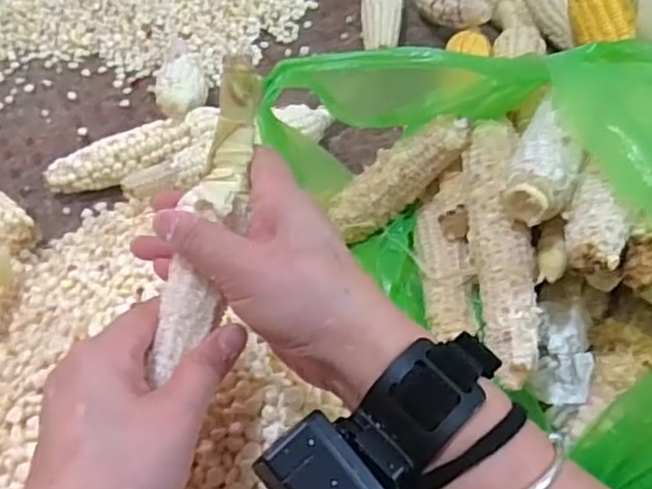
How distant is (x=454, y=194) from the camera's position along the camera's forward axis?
42.0 centimetres

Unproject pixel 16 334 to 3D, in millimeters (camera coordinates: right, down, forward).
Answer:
(-221, 64, 474)

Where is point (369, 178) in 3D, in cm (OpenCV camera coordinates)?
(3.0, -4.4, 44.8)

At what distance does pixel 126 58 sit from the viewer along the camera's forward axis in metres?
0.765

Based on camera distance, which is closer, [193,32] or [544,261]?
[544,261]

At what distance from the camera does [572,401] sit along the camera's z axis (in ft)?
1.199

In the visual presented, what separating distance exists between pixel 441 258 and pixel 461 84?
11.6cm

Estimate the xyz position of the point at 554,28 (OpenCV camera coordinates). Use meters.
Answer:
(0.238, -0.226, 0.695)

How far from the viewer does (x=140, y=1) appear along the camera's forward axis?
31.45 inches

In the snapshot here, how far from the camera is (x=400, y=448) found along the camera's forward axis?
0.266 m

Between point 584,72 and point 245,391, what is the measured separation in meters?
0.269

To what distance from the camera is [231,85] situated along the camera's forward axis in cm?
32.7

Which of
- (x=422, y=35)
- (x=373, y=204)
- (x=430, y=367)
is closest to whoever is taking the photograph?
(x=430, y=367)

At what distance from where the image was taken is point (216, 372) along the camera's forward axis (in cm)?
30.8

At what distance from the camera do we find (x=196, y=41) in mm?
772

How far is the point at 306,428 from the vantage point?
0.859 ft

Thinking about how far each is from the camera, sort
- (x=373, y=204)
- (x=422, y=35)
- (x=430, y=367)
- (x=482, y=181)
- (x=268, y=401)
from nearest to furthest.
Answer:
(x=430, y=367)
(x=268, y=401)
(x=482, y=181)
(x=373, y=204)
(x=422, y=35)

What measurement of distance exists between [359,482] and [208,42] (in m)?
0.625

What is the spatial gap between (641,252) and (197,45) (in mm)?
582

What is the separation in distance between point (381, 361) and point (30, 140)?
538 millimetres

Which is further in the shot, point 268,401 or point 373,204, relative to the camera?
point 373,204

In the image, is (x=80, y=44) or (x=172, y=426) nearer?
(x=172, y=426)

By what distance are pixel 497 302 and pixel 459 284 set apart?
6.0cm
